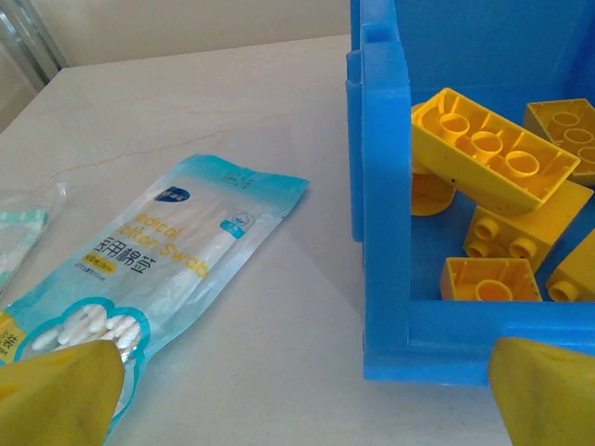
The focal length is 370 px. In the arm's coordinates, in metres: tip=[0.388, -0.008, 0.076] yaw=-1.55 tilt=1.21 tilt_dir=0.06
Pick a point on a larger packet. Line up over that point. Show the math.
Larger packet: pixel (143, 279)
Where the gripper would land: (320, 426)
Offset right in the image ≈ -0.082 m
Offset up in the image ≈ 0.063 m
Image right, in the arm's axes = (cos(yaw), sin(yaw)) = (cos(-1.55), sin(-1.55)) = (0.021, -1.000)
Image up, in the arm's axes = (-sin(yaw), cos(yaw)) = (1.000, 0.021)
Move = offset right × image right + offset up × image up = -0.082 × (0.021, -1.000) + 0.063 × (1.000, 0.021) = (0.061, 0.083) m
New position = tip + move = (0.388, -0.008) + (0.061, 0.083) = (0.449, 0.075) m
Distance to move = √(0.061² + 0.083²) = 0.103 m
Lined up before the move (within 0.02 m)? 0.103 ≥ 0.02, so no
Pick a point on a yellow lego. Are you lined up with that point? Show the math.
Yellow lego: pixel (500, 164)
Where the gripper would land: (320, 426)
Offset right in the image ≈ 0.081 m
Offset up in the image ≈ 0.080 m
Image right, in the arm's axes = (cos(yaw), sin(yaw)) = (cos(-1.55), sin(-1.55)) = (0.021, -1.000)
Image up, in the arm's axes = (-sin(yaw), cos(yaw)) = (1.000, 0.021)
Move = offset right × image right + offset up × image up = 0.081 × (0.021, -1.000) + 0.080 × (1.000, 0.021) = (0.082, -0.079) m
New position = tip + move = (0.388, -0.008) + (0.082, -0.079) = (0.470, -0.087) m
Distance to move = √(0.082² + (-0.079)²) = 0.114 m
Lined up (within 0.02 m)? 0.114 ≥ 0.02, so no
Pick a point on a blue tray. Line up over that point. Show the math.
Blue tray: pixel (509, 53)
Where the gripper would land: (320, 426)
Offset right in the image ≈ 0.134 m
Offset up in the image ≈ 0.204 m
Image right, in the arm's axes = (cos(yaw), sin(yaw)) = (cos(-1.55), sin(-1.55)) = (0.021, -1.000)
Image up, in the arm's axes = (-sin(yaw), cos(yaw)) = (1.000, 0.021)
Move = offset right × image right + offset up × image up = 0.134 × (0.021, -1.000) + 0.204 × (1.000, 0.021) = (0.207, -0.130) m
New position = tip + move = (0.388, -0.008) + (0.207, -0.130) = (0.595, -0.138) m
Distance to move = √(0.207² + (-0.130)²) = 0.244 m
Lined up before the move (within 0.02 m)? 0.244 ≥ 0.02, so no
